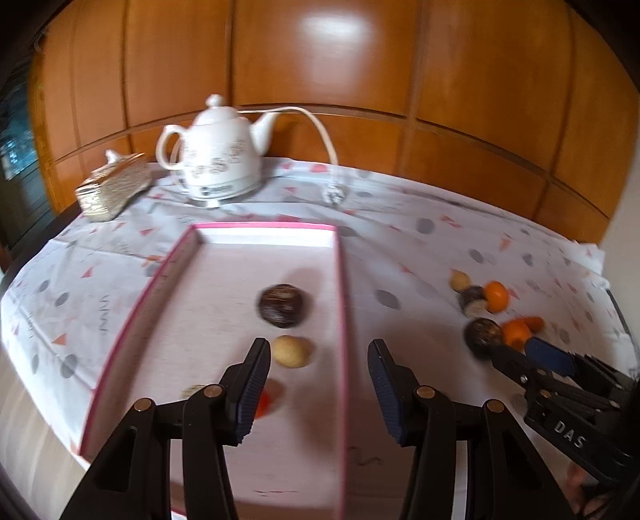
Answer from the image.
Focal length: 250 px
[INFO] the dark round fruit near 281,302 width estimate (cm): 3.9
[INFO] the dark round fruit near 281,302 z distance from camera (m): 0.204
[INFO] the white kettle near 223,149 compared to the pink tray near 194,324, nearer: pink tray
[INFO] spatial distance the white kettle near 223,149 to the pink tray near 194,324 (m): 0.277
